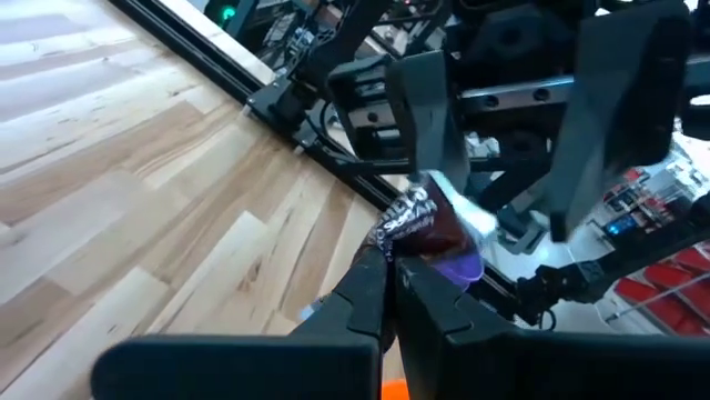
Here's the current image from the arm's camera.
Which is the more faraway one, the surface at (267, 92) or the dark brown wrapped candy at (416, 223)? The surface at (267, 92)
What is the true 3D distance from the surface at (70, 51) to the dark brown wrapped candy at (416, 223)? About 54 cm
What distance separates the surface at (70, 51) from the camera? About 44 cm
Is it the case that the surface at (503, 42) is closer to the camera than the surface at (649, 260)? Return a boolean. True
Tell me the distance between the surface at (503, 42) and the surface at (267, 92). About 53 cm
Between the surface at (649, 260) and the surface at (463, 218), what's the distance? About 64 cm
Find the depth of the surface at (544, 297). About 71 cm
